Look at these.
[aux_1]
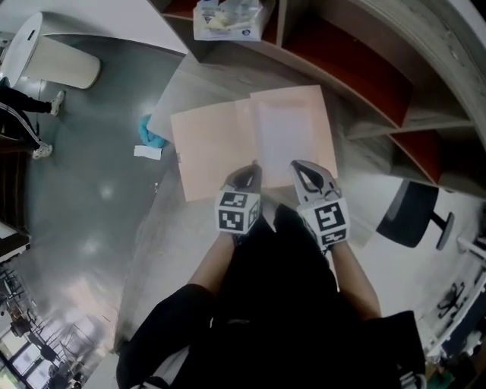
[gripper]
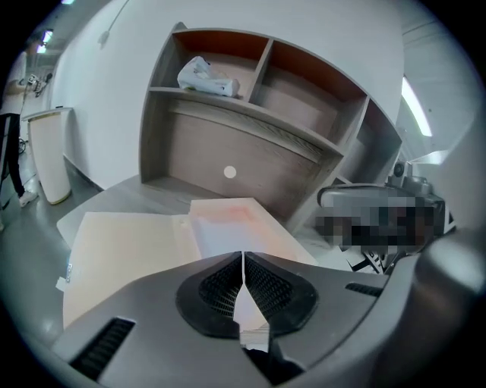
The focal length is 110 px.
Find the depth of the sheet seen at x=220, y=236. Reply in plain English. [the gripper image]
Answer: The camera sees the sheet seen at x=220, y=236 at a depth of 30.7 cm.
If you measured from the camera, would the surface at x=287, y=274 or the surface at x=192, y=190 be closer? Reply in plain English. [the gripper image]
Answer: Between the surface at x=192, y=190 and the surface at x=287, y=274, the nearer to the camera turns out to be the surface at x=287, y=274.
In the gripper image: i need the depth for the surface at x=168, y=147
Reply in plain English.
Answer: The camera depth at the surface at x=168, y=147 is 41.4 cm.
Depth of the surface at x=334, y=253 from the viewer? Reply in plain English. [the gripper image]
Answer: The camera sees the surface at x=334, y=253 at a depth of 40.4 cm.
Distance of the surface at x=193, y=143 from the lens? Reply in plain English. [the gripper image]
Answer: The distance between the camera and the surface at x=193, y=143 comes out to 40.7 cm.
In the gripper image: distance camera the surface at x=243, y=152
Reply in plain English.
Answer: The surface at x=243, y=152 has a depth from the camera of 41.1 cm.
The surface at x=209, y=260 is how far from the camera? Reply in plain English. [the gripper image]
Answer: The distance between the lens and the surface at x=209, y=260 is 8.3 cm.
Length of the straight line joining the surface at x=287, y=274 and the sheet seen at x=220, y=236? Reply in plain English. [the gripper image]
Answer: Between the surface at x=287, y=274 and the sheet seen at x=220, y=236, the distance is 27.2 cm.
